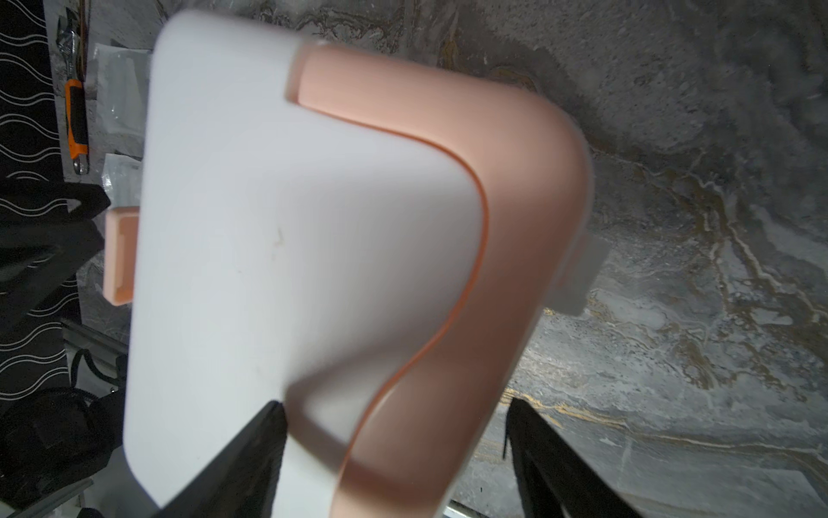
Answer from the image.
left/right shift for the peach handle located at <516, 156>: right 0.024 meters
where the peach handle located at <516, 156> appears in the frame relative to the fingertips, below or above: above
